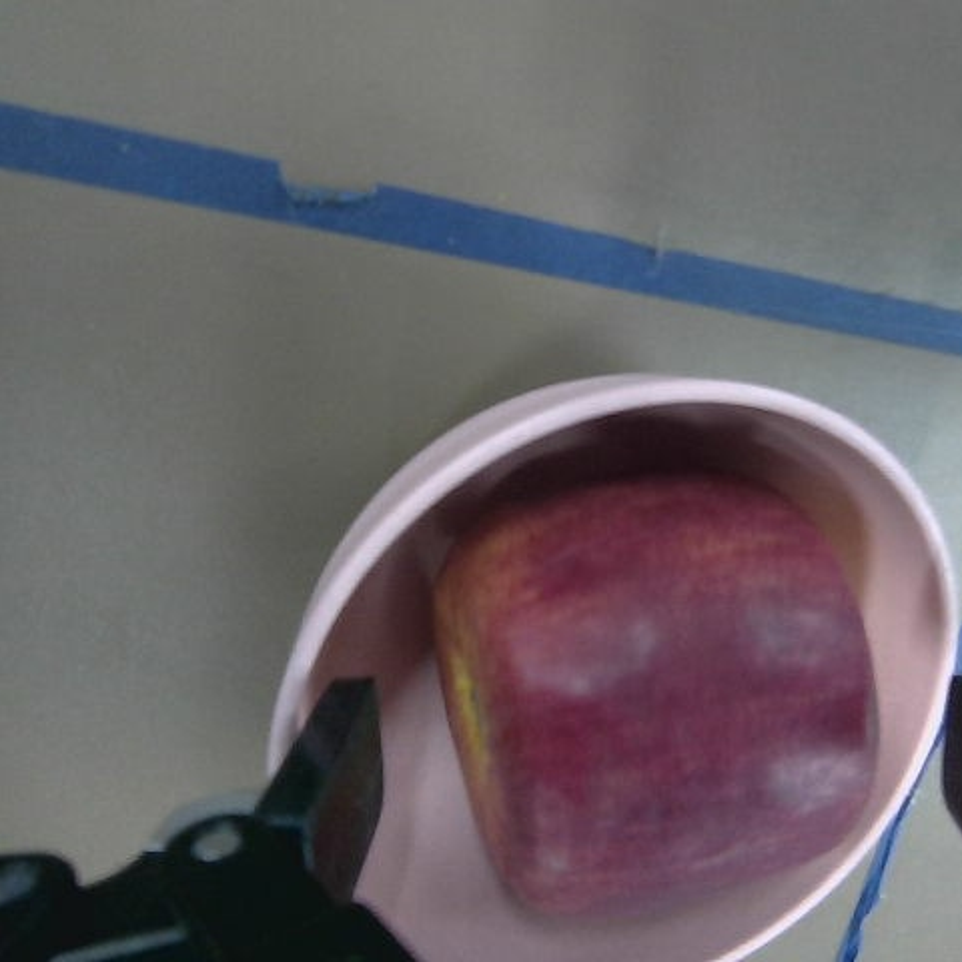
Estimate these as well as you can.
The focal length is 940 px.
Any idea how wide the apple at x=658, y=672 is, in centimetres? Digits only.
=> 6.8
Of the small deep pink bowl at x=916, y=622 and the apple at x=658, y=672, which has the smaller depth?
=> apple
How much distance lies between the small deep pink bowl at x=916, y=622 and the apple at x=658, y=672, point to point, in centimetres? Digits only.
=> 5.9
